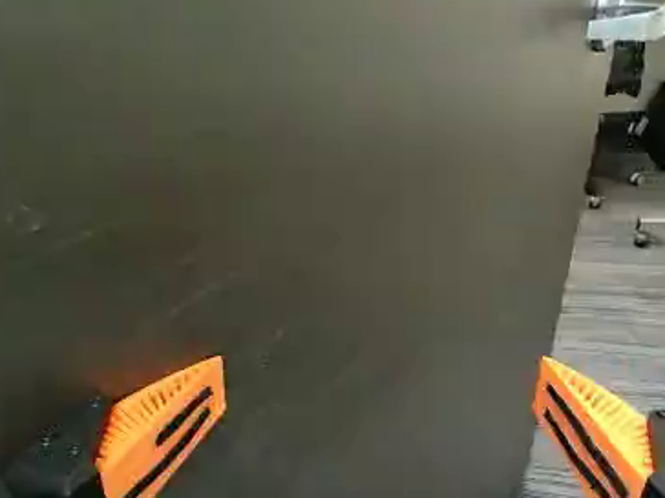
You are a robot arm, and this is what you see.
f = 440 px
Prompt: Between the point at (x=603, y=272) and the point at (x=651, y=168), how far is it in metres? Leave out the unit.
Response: 1.08

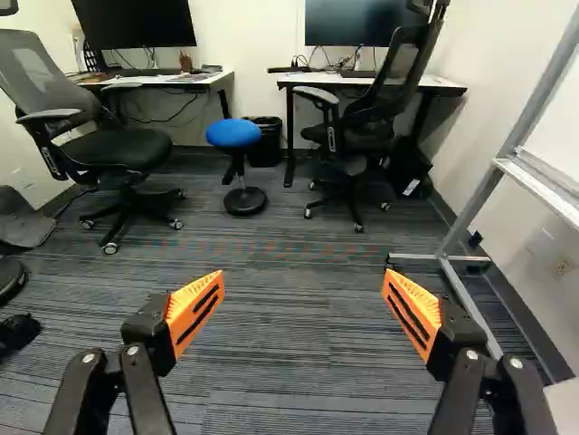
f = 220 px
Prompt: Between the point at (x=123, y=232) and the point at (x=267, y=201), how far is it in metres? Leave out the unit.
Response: 0.99

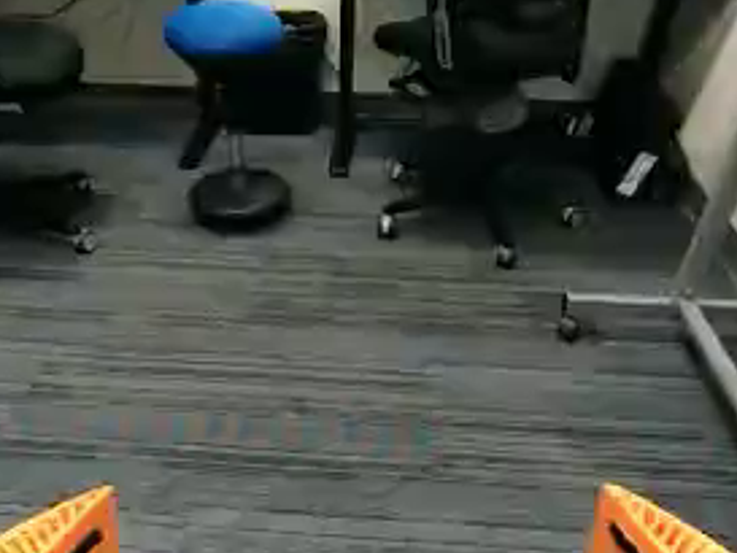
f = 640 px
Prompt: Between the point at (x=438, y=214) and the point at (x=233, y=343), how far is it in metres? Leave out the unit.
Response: 0.89

